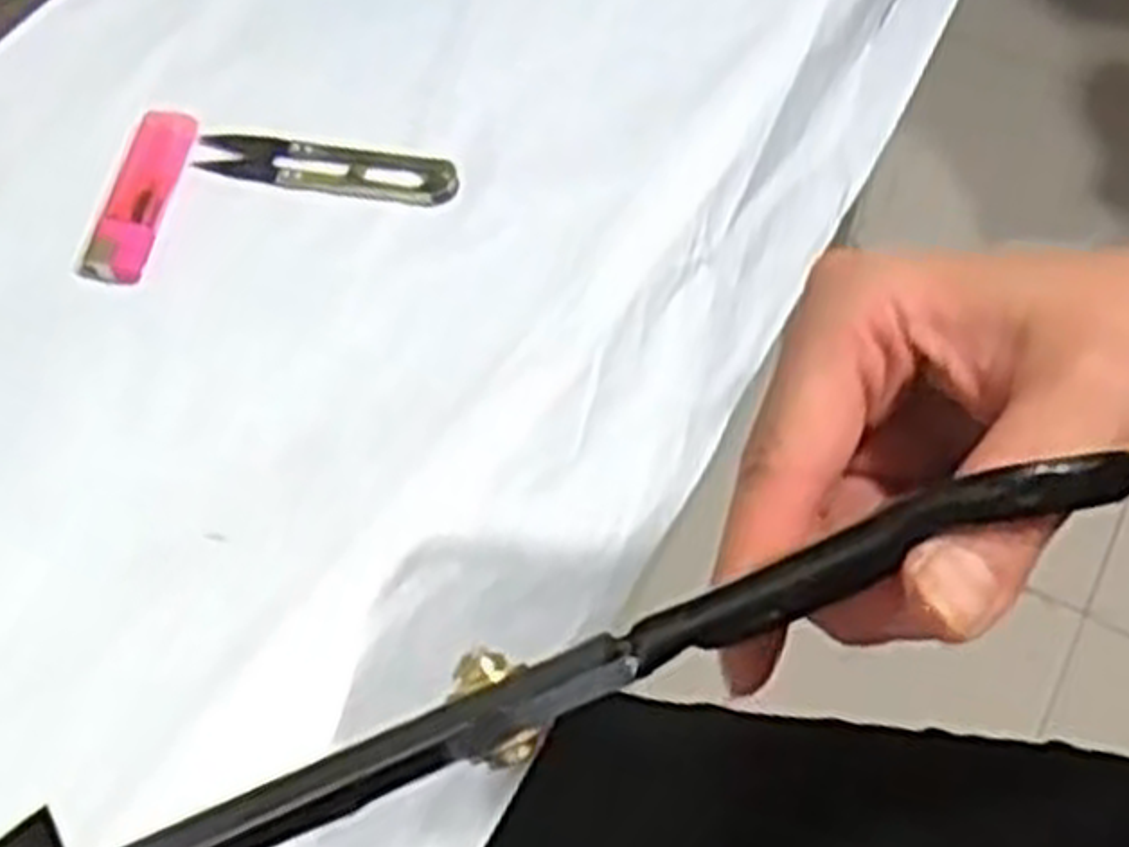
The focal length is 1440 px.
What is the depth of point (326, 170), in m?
0.547
